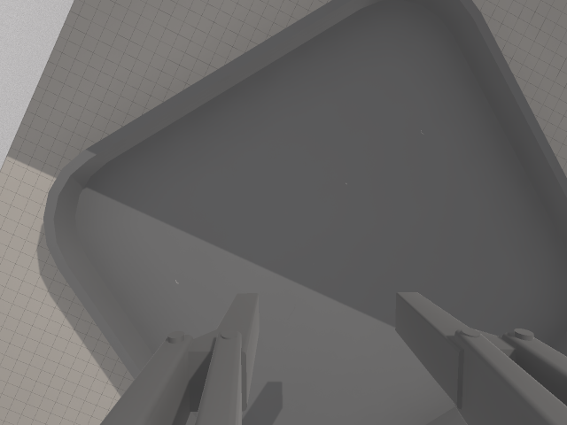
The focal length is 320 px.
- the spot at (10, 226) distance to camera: 21.0 cm
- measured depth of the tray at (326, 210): 21.6 cm
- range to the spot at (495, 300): 22.6 cm
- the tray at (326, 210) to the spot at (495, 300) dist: 13.6 cm
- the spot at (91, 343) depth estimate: 21.7 cm
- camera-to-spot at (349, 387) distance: 22.5 cm
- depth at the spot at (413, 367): 22.7 cm
